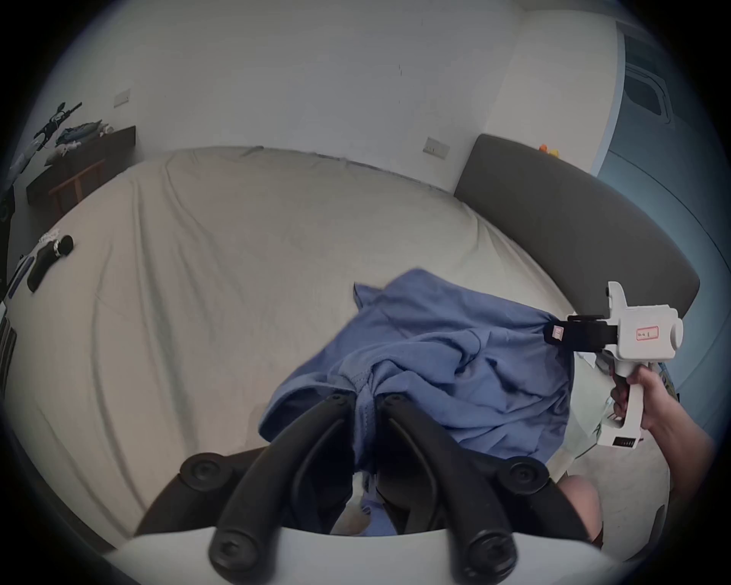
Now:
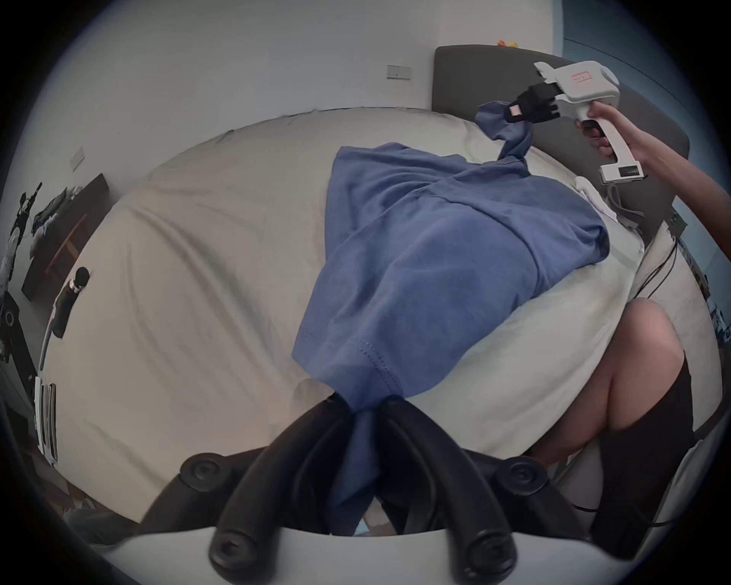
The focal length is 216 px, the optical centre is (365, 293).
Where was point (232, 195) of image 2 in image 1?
[209, 254]
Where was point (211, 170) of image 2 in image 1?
[213, 197]
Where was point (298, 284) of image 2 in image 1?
[224, 418]
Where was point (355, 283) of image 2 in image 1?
hidden
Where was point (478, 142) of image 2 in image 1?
[482, 256]
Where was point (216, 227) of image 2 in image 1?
[178, 295]
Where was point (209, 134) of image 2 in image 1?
[241, 141]
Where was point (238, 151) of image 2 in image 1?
[249, 182]
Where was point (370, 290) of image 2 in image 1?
hidden
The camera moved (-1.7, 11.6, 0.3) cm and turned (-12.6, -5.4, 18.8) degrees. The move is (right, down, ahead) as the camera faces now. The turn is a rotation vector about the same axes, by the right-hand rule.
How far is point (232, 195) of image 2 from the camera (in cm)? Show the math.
Same point in image 1: (209, 254)
Lens distortion: too large to triangulate
Estimated depth ≈ 29.0 cm
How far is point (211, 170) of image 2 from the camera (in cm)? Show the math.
Same point in image 1: (213, 197)
Lens distortion: too large to triangulate
Estimated depth ≈ 40.7 cm
